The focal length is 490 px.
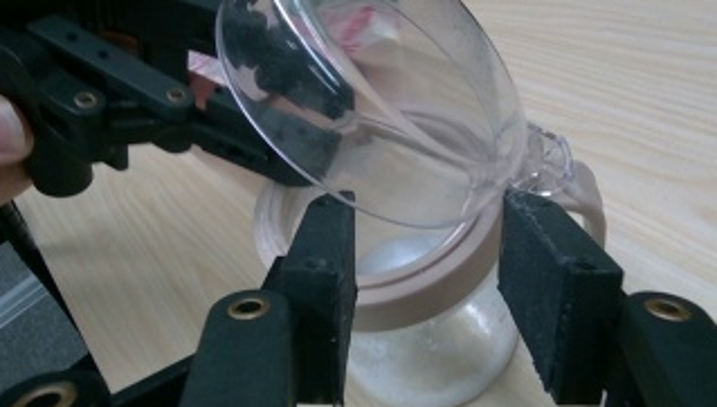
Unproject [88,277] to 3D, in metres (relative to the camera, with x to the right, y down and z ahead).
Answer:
(-0.159, 0.044, 0.298)

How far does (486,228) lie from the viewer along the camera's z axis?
0.119 metres

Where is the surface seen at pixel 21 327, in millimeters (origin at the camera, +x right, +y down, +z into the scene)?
(-795, 292, 1204)

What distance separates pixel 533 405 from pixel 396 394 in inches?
2.04

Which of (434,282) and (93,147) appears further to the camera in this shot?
(93,147)

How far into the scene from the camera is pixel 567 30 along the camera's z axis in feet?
1.056

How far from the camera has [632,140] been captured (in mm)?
246

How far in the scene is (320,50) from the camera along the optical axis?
0.119 metres

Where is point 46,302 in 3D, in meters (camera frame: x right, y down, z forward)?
(-0.758, 0.241, 1.235)

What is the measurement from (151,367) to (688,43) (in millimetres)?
349

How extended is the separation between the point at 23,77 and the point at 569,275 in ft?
0.483

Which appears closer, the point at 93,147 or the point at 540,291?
the point at 540,291

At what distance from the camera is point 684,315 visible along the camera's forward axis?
6.4 cm

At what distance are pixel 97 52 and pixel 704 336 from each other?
0.159 m

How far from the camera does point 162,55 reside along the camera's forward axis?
0.180 m

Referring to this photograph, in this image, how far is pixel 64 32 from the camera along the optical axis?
145 mm

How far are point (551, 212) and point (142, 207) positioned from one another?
0.296 meters

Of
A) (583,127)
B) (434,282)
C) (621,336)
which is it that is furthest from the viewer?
(583,127)

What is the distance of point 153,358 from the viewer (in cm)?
24.7

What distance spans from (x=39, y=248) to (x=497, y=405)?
30.4 centimetres

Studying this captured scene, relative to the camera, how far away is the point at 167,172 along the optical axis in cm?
34.5

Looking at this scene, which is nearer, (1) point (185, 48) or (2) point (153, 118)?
(2) point (153, 118)

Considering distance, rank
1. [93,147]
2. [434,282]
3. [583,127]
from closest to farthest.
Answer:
[434,282] → [93,147] → [583,127]
